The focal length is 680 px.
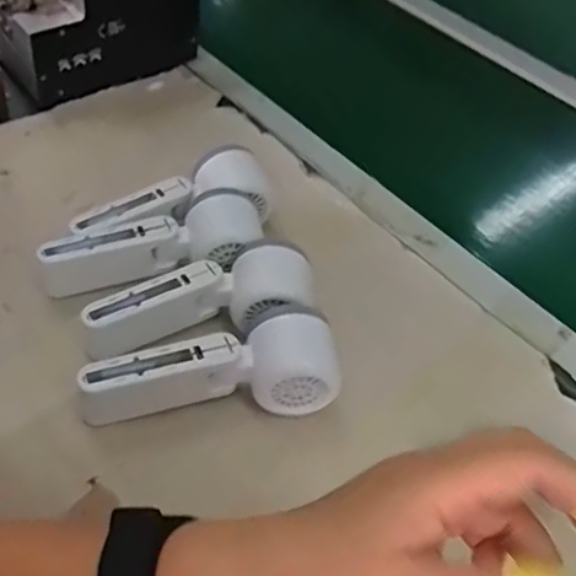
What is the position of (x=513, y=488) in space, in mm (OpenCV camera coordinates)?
(78, 70, 245)

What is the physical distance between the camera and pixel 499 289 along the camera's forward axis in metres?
0.566

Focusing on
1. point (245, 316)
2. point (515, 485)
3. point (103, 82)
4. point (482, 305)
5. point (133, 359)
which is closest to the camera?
point (515, 485)

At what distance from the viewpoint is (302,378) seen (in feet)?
1.410

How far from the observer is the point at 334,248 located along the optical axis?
579 millimetres

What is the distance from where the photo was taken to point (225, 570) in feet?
0.806

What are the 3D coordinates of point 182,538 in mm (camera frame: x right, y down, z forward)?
(-41, 97, 262)

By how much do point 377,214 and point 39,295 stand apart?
0.291 meters

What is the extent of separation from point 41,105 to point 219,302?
0.972 feet

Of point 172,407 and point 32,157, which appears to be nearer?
point 172,407

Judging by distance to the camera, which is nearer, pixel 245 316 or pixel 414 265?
pixel 245 316

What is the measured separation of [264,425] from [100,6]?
1.313ft

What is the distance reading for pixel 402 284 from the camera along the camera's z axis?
568mm

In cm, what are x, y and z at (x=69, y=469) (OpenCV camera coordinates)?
(-13.7, 11.4, 41.8)

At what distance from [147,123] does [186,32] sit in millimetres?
116

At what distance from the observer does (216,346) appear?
1.428 ft

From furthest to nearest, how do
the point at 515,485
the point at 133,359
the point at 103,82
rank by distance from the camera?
the point at 103,82
the point at 133,359
the point at 515,485

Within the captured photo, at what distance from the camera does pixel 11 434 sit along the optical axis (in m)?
0.409

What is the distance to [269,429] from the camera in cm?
45.2

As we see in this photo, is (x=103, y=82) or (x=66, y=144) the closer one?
(x=66, y=144)

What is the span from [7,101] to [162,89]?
0.494 ft

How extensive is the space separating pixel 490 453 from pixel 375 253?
34.1 cm

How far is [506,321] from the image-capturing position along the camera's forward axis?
1.786 ft
